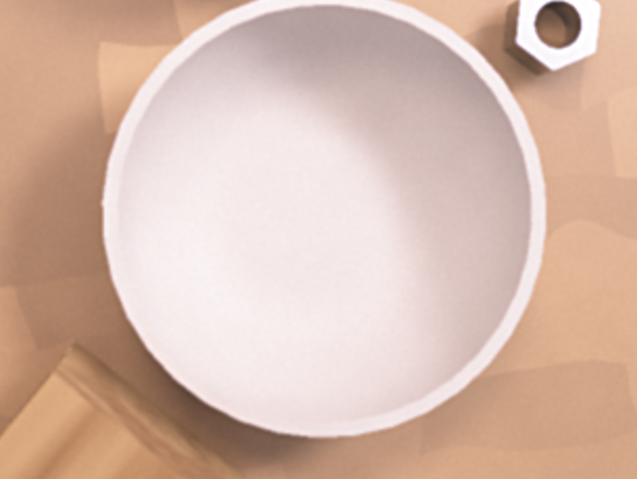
Distance of the bowl at pixel x=323, y=213 from the lens? -> 0.237 metres
Tell me how far into the scene the spot at x=134, y=357 sits, measured from the camera. -> 0.234 metres
How far away does the spot at x=248, y=232 sit from the point where this was shot? -> 0.234 metres
